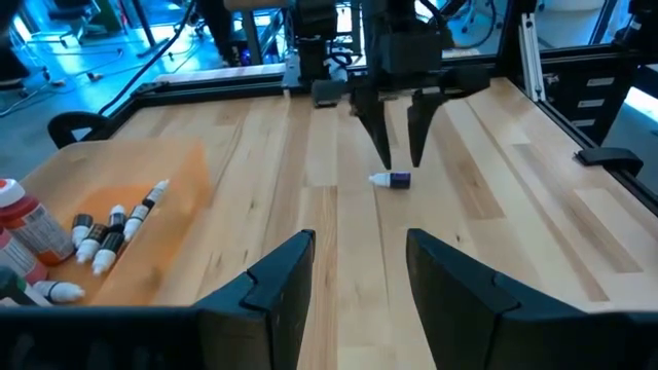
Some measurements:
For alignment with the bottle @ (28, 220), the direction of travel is left.
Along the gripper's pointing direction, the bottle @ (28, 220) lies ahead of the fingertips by 0.189 m.
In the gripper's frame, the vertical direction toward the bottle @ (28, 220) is down.
